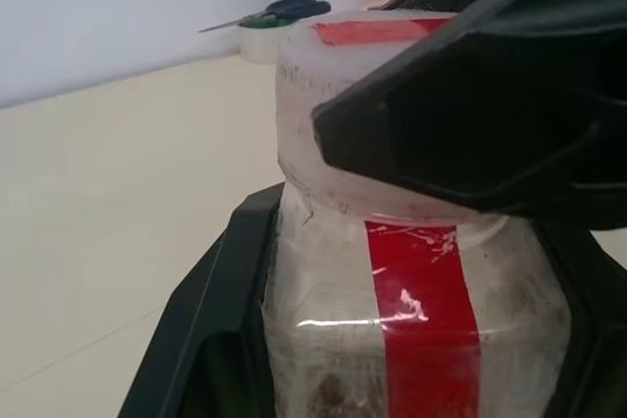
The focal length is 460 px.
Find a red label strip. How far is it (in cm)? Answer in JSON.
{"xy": [431, 339], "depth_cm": 5.7}
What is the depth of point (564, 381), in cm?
6.2
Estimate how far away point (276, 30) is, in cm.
57.3
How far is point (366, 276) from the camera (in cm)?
6.3
